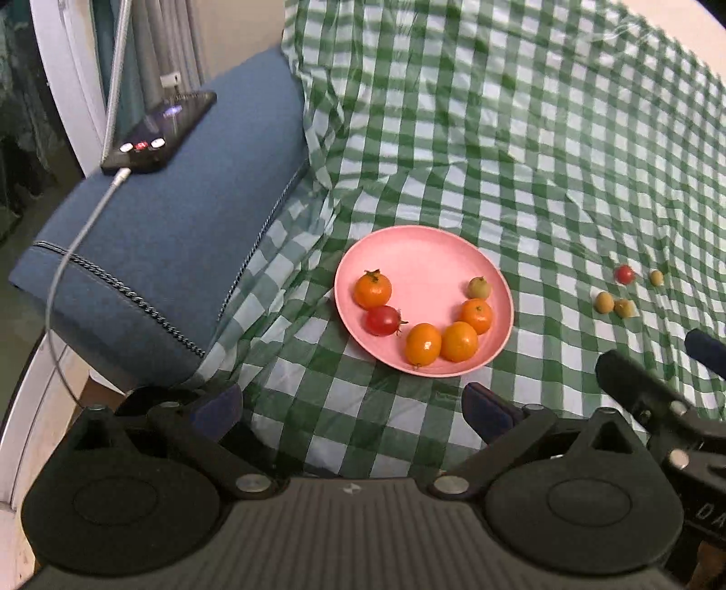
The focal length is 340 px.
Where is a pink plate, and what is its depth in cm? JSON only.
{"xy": [429, 265], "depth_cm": 39.4}
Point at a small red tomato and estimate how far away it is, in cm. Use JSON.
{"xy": [381, 320], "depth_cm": 32.9}
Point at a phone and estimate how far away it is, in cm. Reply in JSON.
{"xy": [154, 140], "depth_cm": 25.4}
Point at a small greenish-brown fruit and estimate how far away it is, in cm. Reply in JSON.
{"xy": [603, 302], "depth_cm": 36.7}
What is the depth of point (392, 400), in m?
0.304
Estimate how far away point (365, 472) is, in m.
0.273
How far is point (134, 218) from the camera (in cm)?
21.9
